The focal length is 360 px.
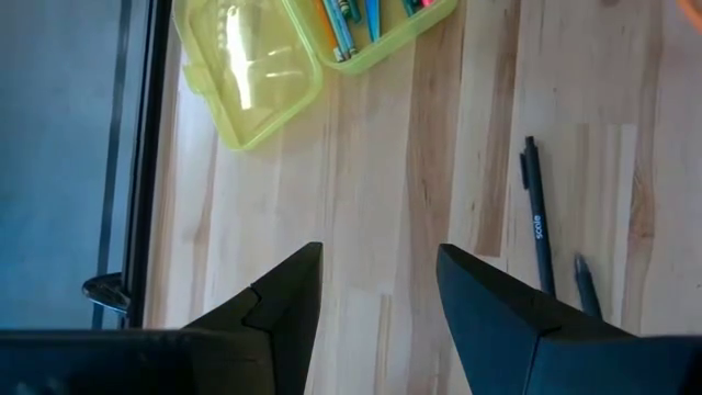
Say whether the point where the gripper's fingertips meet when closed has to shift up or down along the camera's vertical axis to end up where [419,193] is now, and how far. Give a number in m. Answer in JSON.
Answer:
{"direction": "up", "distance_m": 0.025}

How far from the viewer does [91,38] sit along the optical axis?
72.65 inches

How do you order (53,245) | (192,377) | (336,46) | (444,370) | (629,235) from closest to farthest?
(192,377) < (629,235) < (444,370) < (336,46) < (53,245)

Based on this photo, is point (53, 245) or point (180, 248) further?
point (53, 245)

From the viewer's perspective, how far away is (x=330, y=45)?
35.7 centimetres

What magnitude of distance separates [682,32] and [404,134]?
0.217 metres

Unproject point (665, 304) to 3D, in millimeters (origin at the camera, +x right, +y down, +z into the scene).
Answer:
(226, 75, 255)

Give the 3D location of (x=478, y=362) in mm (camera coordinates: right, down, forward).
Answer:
(29, 37, 81)

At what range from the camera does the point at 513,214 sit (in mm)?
294

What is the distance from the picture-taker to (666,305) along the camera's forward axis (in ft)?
0.835

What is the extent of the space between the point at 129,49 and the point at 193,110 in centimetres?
171.5

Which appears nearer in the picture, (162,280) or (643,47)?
(643,47)

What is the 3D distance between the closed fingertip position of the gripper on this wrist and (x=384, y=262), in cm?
22.7

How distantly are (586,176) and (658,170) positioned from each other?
0.046m

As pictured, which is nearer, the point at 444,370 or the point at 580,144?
the point at 580,144

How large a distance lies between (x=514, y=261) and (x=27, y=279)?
8.261ft

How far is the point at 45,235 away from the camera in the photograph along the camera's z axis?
1878mm

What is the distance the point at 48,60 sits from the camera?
1.961 metres

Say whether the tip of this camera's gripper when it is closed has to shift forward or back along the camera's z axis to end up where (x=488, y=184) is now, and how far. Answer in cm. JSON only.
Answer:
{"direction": "forward", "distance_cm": 19.3}

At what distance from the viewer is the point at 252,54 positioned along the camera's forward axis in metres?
0.400

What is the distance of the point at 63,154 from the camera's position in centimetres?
186.8

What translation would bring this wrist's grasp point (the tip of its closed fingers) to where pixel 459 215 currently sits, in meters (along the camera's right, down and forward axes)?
(0.082, -0.006, 0.201)

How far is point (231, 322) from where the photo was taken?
6.0cm

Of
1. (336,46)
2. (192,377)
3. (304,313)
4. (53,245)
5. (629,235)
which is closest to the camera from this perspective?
(192,377)

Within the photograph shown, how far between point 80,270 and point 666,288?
222.0 cm

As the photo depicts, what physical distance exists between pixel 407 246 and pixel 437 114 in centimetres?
12.3

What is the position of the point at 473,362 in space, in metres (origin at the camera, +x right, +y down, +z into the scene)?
(0.029, 0.039, 0.085)
